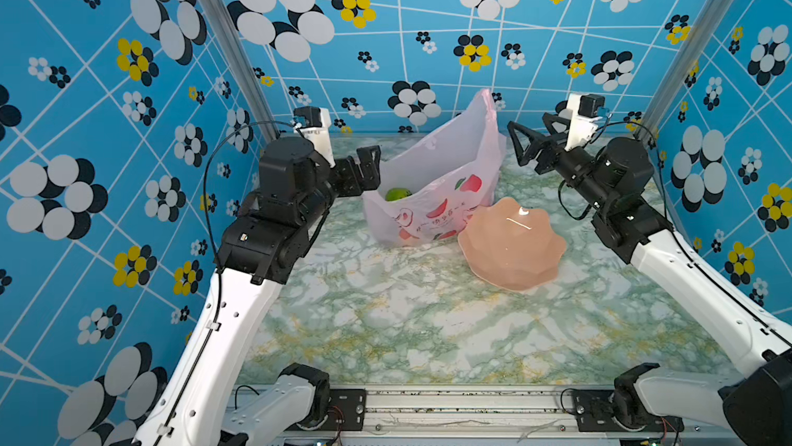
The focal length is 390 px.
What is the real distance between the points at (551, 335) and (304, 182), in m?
0.66
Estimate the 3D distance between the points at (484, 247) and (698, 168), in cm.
60.5
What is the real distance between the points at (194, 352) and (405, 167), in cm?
49.9
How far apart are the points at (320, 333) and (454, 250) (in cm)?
36.4
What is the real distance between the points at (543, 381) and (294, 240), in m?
0.62
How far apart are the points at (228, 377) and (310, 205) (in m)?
0.21
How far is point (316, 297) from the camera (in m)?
0.91
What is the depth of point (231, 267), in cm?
42.9
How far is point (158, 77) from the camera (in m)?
0.76
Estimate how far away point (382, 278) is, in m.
0.94
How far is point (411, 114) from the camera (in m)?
1.22
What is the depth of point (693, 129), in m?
1.02
